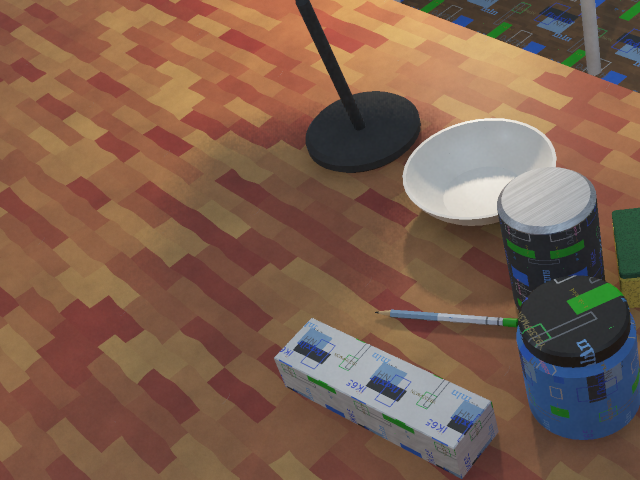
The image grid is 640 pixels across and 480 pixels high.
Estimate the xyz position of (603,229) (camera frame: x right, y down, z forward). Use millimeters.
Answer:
(242, -9, 950)

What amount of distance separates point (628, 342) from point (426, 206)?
0.932 feet

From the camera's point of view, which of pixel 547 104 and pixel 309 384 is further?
pixel 547 104

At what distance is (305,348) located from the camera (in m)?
0.882

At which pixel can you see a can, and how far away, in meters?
[549, 228], 0.812 meters

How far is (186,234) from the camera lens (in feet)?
3.550

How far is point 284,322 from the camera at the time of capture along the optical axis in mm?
963

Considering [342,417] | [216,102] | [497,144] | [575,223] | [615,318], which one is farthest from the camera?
[216,102]

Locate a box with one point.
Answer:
(389,396)

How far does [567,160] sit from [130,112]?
509 mm

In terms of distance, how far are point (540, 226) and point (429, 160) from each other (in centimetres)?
24.0

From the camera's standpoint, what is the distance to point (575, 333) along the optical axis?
2.465 feet

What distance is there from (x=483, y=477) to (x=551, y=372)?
10.0 cm

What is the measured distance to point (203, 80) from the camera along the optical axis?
4.185 feet

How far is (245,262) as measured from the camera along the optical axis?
1.031 meters

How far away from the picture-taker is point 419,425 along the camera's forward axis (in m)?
0.800

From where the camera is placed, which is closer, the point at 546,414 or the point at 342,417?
the point at 546,414

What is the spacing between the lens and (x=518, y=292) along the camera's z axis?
88.0 centimetres

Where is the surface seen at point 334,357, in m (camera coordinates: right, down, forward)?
(0.011, 0.092, 0.867)
